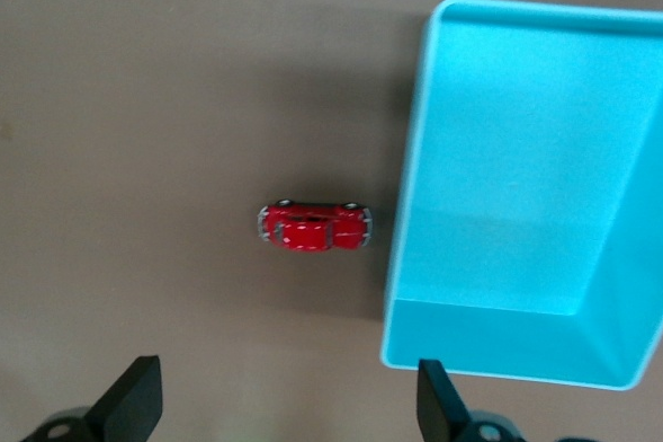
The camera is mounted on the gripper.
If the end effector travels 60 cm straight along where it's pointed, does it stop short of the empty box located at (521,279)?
no
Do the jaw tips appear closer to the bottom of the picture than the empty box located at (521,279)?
Yes.
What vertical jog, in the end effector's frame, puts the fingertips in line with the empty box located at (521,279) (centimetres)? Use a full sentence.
The up/down move of the end effector in its own frame that lines it up with the empty box located at (521,279) is 5 cm down.
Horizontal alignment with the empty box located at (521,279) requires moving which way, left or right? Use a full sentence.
The side of the gripper that the empty box located at (521,279) is on is the right.
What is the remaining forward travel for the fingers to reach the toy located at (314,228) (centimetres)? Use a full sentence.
The axial distance from the jaws to the toy located at (314,228) is 26 cm.
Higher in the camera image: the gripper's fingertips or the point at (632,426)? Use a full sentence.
The gripper's fingertips are higher in the camera image.
